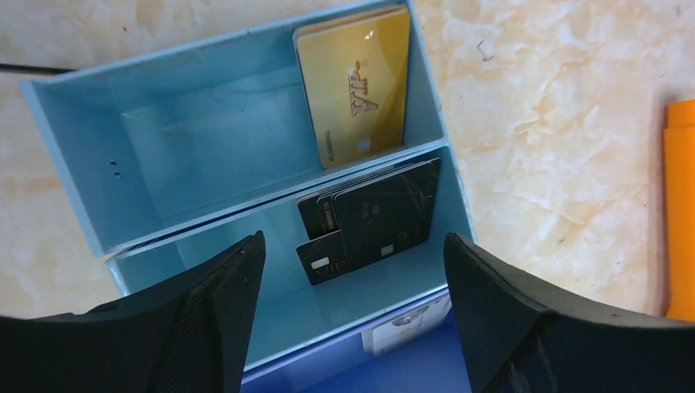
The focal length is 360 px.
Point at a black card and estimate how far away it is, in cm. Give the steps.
Pixel: (322, 253)
Endpoints: (303, 266), (343, 250)
Apparent span = √((343 - 303)² + (266 - 250)²) = 43 px
Actual span ≈ 2.7 cm
Depth = focal length · actual span / apparent span = 360 · 2.7 / 43 = 22.6 cm
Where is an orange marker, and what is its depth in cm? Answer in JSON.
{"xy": [679, 134], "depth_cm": 27.9}
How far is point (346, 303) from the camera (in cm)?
20.2
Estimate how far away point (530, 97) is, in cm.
26.5
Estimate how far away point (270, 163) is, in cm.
22.9
